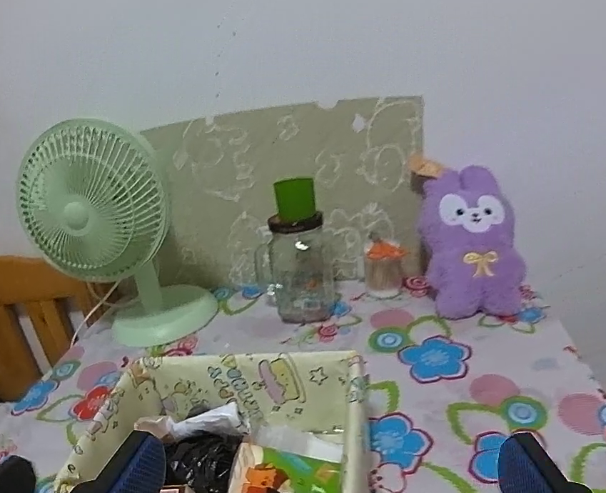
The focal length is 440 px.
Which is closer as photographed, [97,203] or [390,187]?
[97,203]

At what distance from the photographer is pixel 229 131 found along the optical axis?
2.179ft

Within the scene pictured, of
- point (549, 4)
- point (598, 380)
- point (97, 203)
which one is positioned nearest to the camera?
point (97, 203)

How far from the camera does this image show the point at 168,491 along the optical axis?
0.793 feet

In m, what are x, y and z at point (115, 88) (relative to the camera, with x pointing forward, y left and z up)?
(0.657, 0.311, 0.271)

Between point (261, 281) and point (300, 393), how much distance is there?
0.41m

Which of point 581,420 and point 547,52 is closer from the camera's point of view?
point 581,420

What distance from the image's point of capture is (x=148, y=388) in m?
0.35

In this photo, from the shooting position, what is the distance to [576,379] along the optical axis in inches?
15.33

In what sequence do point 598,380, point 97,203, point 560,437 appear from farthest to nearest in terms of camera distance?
point 598,380 → point 97,203 → point 560,437

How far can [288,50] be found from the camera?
612mm

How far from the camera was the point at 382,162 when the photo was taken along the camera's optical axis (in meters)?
0.65

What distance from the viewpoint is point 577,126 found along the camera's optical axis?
1.903ft

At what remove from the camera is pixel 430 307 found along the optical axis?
0.58m

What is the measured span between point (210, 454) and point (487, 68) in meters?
0.61

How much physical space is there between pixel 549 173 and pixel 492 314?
0.26 m

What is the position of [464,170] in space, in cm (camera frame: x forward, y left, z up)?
(61.8, -23.6, 11.8)

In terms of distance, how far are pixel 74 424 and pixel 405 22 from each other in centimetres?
68.2

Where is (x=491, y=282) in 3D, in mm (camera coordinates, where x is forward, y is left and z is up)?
(527, -241, -41)

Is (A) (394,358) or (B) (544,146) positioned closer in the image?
(A) (394,358)

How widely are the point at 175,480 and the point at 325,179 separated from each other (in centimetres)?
49.9

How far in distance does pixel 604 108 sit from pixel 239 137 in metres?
0.58

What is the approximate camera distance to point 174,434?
0.30 meters
